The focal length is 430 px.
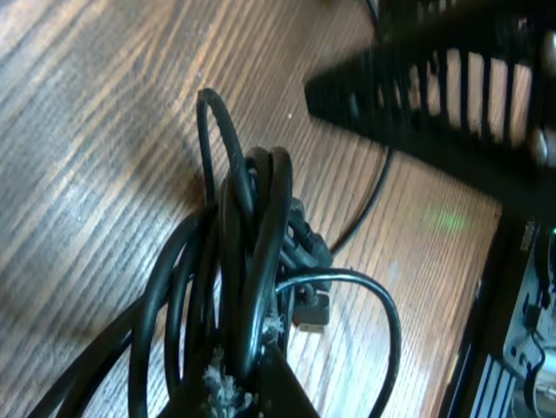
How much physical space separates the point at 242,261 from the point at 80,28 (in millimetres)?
96

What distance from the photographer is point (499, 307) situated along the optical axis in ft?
1.046

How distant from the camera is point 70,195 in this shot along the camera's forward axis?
13.5 centimetres

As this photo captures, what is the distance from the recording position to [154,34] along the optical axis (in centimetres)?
14.9

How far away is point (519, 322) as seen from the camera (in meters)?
0.314

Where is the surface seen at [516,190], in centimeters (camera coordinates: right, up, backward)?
(6.0, 0.5, -11.3)

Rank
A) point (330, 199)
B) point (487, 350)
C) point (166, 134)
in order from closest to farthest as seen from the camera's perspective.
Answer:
point (166, 134) < point (330, 199) < point (487, 350)

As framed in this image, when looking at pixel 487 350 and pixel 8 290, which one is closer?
pixel 8 290

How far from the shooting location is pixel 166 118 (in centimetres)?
15.5

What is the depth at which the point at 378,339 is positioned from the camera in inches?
10.04

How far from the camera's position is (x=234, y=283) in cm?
9.1

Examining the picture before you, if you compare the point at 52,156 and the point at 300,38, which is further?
the point at 300,38

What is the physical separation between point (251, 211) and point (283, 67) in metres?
0.110

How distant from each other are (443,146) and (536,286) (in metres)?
0.258

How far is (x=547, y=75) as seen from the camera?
3.76 inches

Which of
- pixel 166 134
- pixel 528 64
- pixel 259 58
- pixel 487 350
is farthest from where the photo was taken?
pixel 487 350

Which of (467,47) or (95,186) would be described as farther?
(95,186)

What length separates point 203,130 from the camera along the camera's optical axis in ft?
0.534

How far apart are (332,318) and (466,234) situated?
0.465ft

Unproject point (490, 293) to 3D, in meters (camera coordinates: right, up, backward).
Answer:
(0.155, -0.062, -0.330)

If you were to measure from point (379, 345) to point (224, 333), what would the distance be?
0.632ft

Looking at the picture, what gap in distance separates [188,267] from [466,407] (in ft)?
0.919

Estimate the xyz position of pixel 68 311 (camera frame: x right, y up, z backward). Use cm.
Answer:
(-6.9, -3.4, -13.8)
